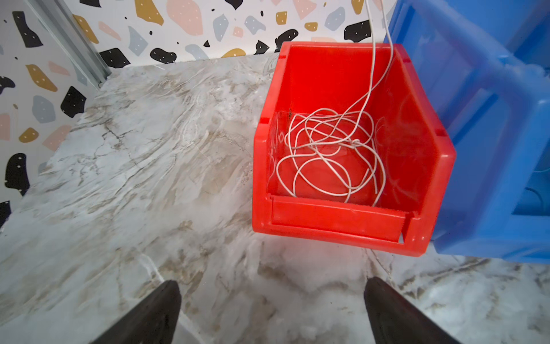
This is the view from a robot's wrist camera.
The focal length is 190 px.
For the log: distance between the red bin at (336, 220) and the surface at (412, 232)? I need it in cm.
4.7
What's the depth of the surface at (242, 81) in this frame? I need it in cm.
31.7
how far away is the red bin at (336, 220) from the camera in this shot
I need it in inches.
5.0
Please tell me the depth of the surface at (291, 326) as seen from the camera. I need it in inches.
5.3
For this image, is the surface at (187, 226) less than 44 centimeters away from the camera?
Yep
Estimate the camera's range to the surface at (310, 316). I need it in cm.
13.7
